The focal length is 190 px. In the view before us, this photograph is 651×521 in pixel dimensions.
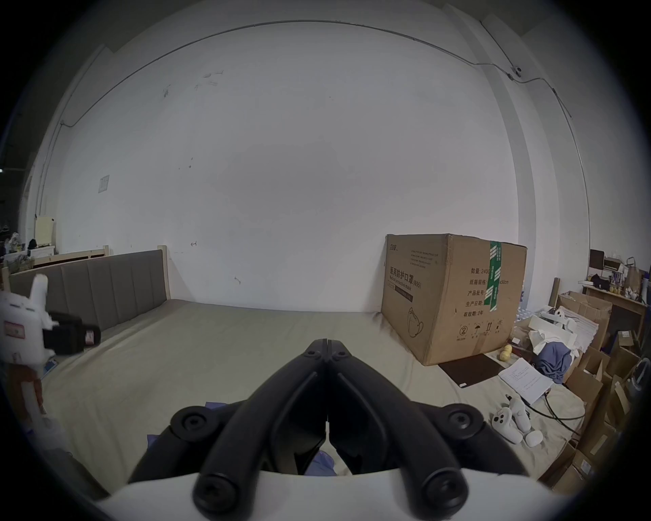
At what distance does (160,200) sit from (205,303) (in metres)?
0.838

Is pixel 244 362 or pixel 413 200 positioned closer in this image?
pixel 244 362

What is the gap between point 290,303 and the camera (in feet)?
3.820

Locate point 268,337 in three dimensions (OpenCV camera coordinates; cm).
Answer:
(-25.4, 33.9, 79.2)

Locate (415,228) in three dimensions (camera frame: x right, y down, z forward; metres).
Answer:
(0.581, -0.212, 1.151)

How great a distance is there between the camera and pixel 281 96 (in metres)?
0.998

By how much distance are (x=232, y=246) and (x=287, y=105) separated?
1.015 meters

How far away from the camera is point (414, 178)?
1.107 meters

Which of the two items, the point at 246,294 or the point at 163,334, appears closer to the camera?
the point at 163,334

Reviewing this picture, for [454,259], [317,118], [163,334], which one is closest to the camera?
[454,259]

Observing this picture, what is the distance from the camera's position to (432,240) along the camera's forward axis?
646 millimetres

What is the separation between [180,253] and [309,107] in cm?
132.0

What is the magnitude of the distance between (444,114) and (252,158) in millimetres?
1482

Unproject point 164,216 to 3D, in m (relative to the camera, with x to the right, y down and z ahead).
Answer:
(-1.158, -0.322, 1.049)

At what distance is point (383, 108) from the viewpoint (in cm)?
103.4

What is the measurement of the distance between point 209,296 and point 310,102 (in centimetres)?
147.9

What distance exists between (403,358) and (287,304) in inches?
29.55

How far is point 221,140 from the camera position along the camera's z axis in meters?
1.018

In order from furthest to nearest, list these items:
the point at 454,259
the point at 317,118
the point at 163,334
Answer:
the point at 317,118 > the point at 163,334 > the point at 454,259

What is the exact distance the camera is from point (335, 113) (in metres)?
1.034

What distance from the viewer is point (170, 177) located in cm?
101.9

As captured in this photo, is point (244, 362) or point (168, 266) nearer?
point (244, 362)

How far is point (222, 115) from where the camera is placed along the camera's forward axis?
990 millimetres
